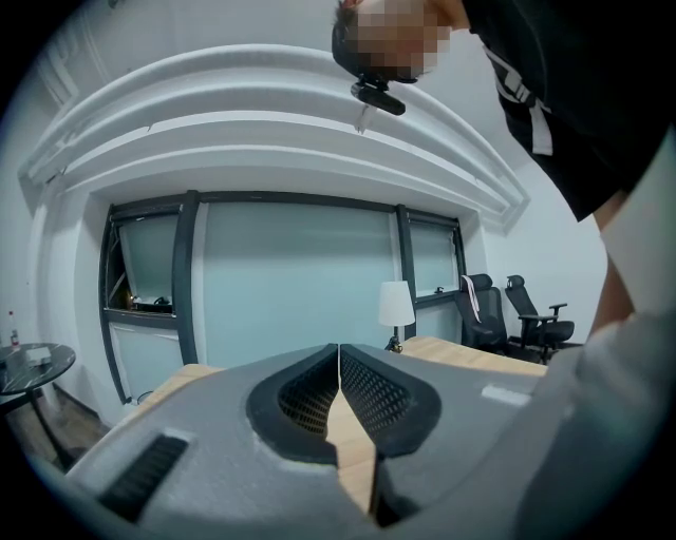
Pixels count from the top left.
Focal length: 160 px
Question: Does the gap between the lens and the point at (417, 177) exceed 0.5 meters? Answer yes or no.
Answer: yes

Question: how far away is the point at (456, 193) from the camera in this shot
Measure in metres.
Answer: It's about 1.28 meters away.

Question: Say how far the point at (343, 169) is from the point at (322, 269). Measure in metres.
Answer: Around 0.69 meters, point to point.

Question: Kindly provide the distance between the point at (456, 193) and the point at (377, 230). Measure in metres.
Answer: Around 0.94 meters, point to point.

